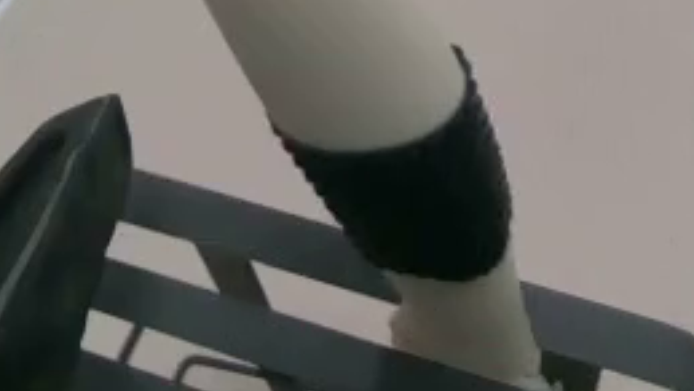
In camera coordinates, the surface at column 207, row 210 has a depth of 16.7cm.
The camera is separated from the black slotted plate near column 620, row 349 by 14.5cm.
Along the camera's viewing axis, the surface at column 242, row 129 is 46.9cm out.
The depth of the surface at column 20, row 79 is 54.3cm.
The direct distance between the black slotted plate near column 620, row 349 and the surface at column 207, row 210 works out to 7.9cm.
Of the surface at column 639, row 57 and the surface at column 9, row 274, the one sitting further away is the surface at column 639, row 57.
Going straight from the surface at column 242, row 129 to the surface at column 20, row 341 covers 38.2cm.
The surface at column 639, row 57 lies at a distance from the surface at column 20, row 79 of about 36.7cm.
